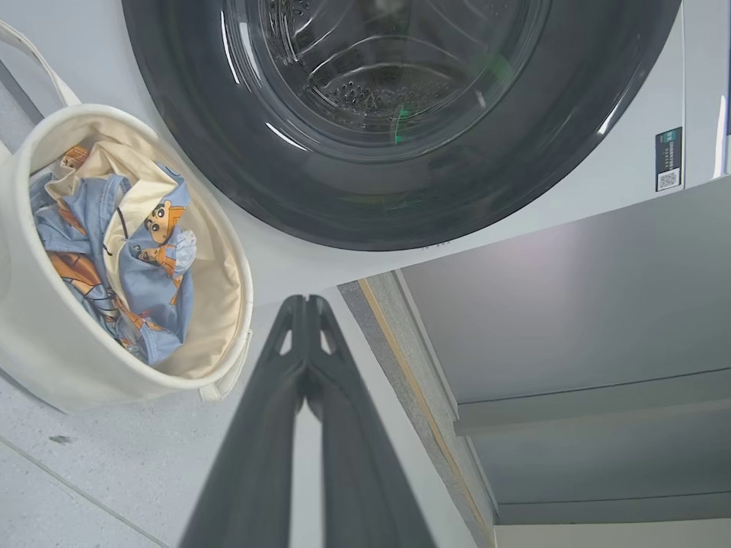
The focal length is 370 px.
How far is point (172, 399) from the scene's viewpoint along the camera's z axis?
55.7cm

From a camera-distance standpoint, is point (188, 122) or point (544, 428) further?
point (544, 428)

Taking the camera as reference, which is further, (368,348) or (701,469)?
(701,469)

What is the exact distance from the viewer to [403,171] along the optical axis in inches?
15.96

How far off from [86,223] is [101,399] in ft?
0.607

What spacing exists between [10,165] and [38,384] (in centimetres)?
23.0

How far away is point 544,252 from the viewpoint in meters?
1.443

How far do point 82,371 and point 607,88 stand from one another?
54.2 centimetres

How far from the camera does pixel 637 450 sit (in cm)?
194.0

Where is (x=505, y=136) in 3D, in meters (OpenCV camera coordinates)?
(0.134, -0.133, 0.374)

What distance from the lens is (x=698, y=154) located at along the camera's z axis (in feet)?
1.310

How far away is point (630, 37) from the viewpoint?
31.0 centimetres

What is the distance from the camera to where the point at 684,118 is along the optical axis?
0.380m

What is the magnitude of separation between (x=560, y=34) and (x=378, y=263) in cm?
30.9

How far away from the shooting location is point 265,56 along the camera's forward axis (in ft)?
1.307

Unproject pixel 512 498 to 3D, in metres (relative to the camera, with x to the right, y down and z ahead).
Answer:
(0.864, 1.331, 2.333)

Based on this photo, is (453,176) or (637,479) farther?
(637,479)
